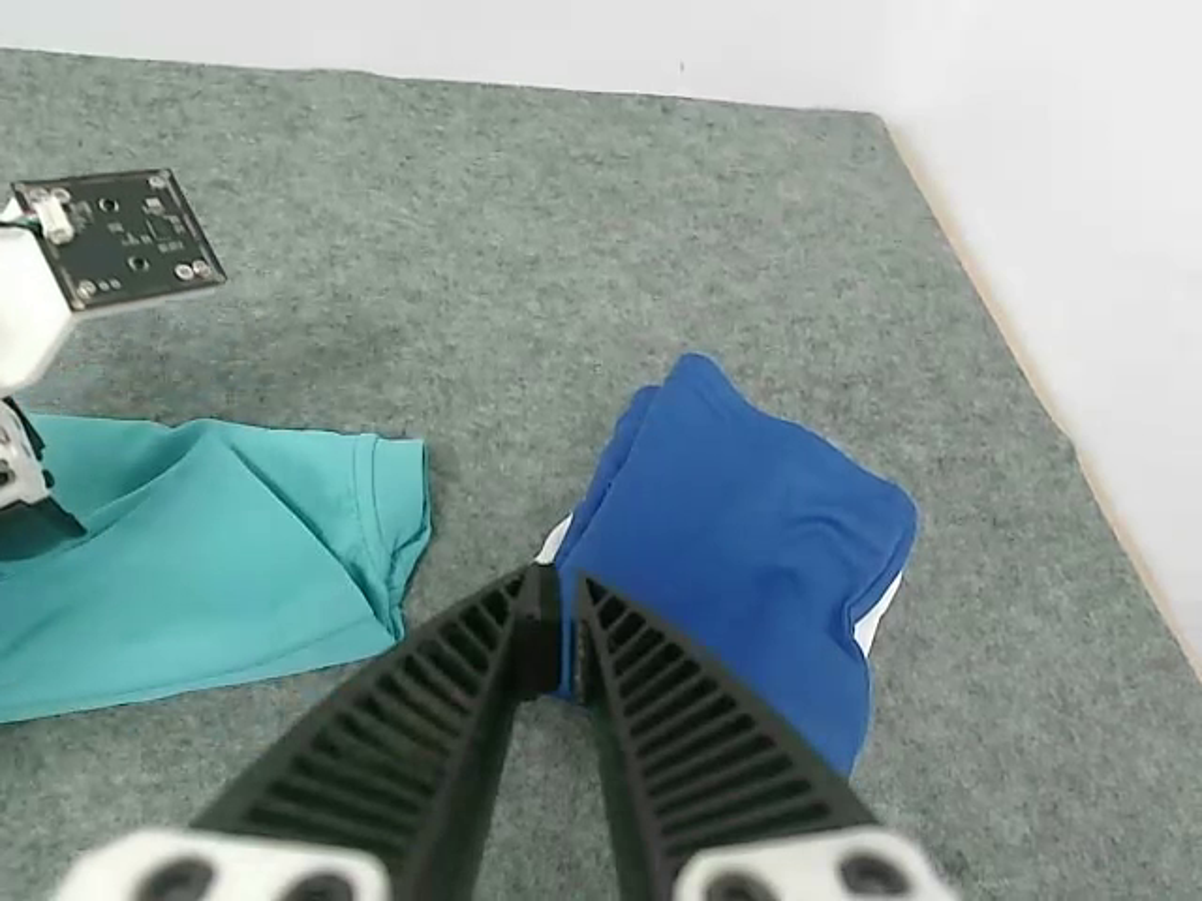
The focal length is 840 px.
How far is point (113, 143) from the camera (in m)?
0.439
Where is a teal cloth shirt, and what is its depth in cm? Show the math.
Position in the image: (245, 554)
Endpoints: (215, 423), (215, 686)
Span in pixels = 686 - 423 = 263 px
True span ≈ 10.6 cm
Depth = focal length · true span / span in pixels = 840 · 10.6 / 263 = 33.9 cm
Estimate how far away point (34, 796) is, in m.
0.291
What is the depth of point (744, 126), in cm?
59.8
